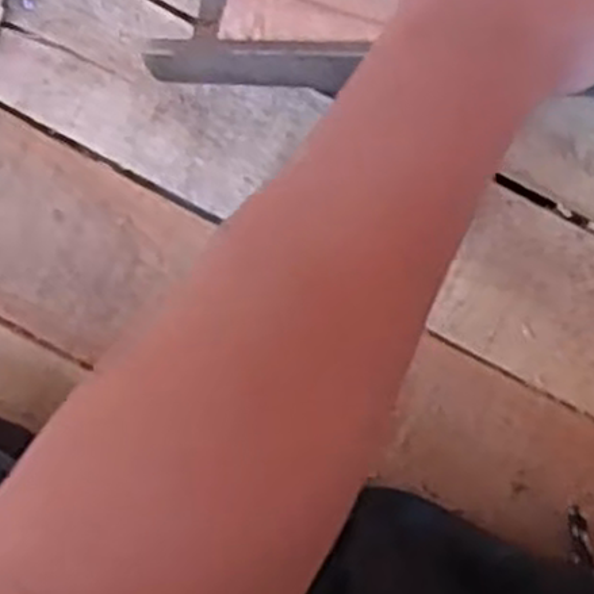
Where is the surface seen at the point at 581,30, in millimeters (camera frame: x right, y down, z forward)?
(93, -87, 315)

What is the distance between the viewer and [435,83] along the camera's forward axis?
0.970 feet

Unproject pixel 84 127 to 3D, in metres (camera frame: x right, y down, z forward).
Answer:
(-0.095, -0.077, 0.458)

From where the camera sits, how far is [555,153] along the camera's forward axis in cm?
41.5

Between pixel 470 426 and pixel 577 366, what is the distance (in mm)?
53

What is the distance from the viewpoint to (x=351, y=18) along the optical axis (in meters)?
0.373

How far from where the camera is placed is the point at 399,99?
0.956 feet

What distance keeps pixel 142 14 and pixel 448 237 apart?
0.225m

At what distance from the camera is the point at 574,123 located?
1.354 feet

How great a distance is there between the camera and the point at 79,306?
1.553ft

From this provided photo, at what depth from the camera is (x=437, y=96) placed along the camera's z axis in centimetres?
29.3

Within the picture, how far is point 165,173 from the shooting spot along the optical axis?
452 millimetres

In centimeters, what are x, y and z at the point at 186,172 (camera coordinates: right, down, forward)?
(-4.9, -5.6, 45.0)

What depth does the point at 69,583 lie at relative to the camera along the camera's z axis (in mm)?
194
